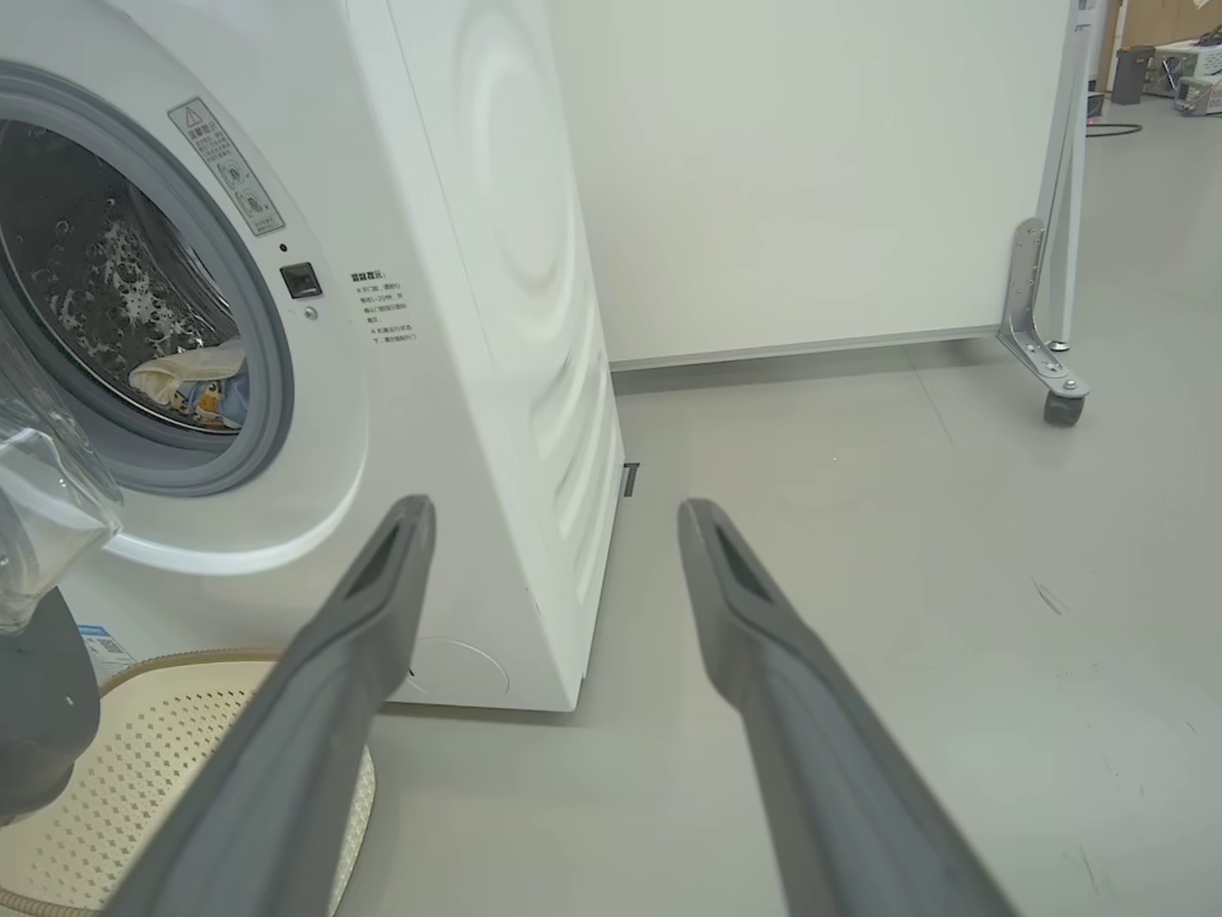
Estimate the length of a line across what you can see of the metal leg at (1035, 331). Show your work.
Real size ≈ 23.9 cm
Opposite edges: (1013, 249), (1060, 424)
Size in the image = √((1060 - 1013)² + (424 - 249)²) = 181 px
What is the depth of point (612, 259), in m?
0.92
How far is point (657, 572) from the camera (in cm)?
73.0
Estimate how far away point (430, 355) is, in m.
0.37
